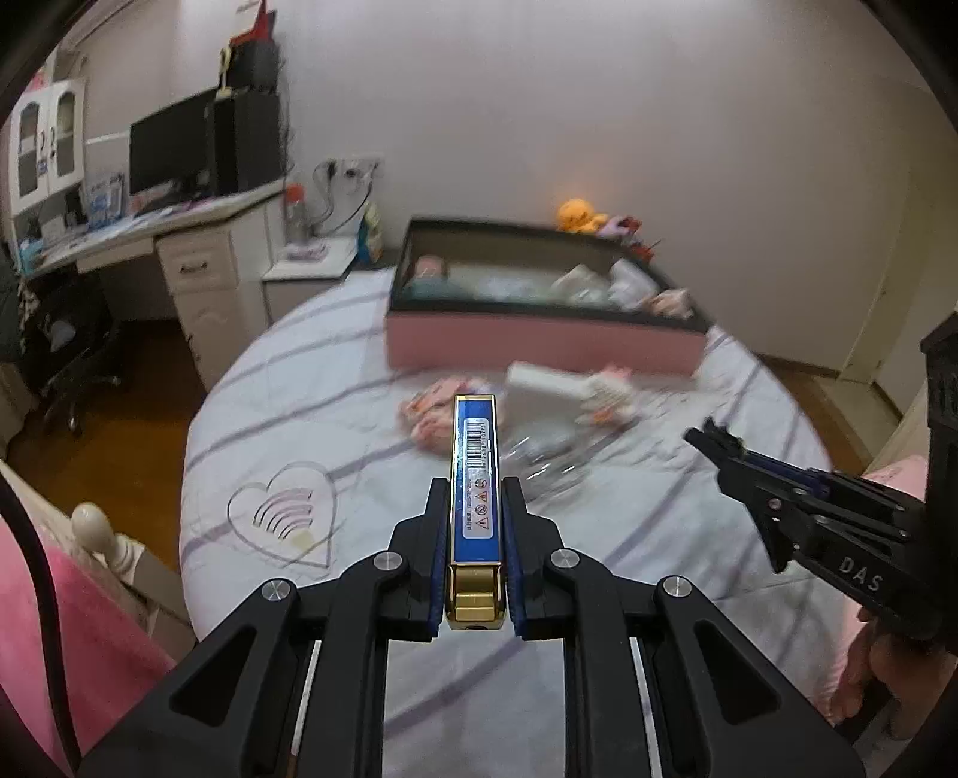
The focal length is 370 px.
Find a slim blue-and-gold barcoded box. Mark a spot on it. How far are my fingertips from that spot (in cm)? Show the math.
Where the fingertips would meet: pixel (469, 490), depth ≈ 13.1 cm
Slim blue-and-gold barcoded box: pixel (473, 587), depth ≈ 8.6 cm
Ahead = object depth − fingertip depth = 8.6 − 13.1 = -4.5 cm
Right of the fingertips ≈ 0.1 cm
Down from the fingertips ≈ 1.5 cm
Distance = √(ahead² + right² + down²) = √((-4.5)² + 0.1² + 1.5²) = 4.7 cm
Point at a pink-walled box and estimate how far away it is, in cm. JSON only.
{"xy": [447, 328], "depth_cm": 25.6}
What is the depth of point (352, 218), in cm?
128.0
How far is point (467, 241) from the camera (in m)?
0.43
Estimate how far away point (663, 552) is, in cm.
16.6
